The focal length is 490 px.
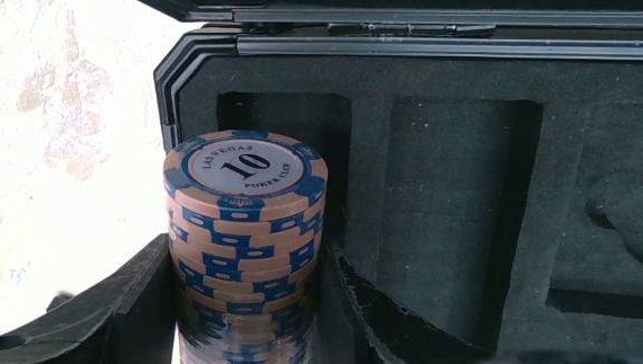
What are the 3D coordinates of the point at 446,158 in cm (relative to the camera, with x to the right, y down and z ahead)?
(4.0, -0.8, 16.2)

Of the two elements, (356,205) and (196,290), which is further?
(356,205)

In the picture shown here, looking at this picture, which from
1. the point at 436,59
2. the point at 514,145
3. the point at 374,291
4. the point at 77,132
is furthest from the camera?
the point at 77,132

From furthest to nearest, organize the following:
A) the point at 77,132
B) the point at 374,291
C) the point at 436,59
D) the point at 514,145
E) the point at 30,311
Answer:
the point at 30,311 > the point at 77,132 > the point at 514,145 > the point at 436,59 > the point at 374,291

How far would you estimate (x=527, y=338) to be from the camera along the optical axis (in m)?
0.167

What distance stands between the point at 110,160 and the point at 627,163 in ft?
0.639

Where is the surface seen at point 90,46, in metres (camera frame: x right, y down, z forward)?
(-0.095, -0.056, 0.189)

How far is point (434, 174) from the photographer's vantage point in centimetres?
16.6

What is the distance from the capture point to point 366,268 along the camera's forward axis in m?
0.159

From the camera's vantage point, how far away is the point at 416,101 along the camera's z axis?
0.157 metres

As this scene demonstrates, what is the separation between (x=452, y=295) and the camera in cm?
18.3

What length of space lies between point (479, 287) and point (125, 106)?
157 millimetres

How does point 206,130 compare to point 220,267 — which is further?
point 206,130

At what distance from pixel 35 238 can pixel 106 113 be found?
84mm

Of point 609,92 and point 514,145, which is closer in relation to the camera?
point 609,92

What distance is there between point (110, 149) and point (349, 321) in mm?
164

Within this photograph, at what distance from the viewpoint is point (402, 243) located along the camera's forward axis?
177 millimetres

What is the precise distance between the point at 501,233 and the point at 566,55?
0.201ft

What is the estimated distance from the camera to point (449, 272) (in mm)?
179

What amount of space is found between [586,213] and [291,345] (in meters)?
0.103

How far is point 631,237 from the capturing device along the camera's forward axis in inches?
6.70

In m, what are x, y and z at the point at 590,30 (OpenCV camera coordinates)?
(0.068, -0.038, 0.128)

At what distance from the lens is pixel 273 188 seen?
0.109 meters
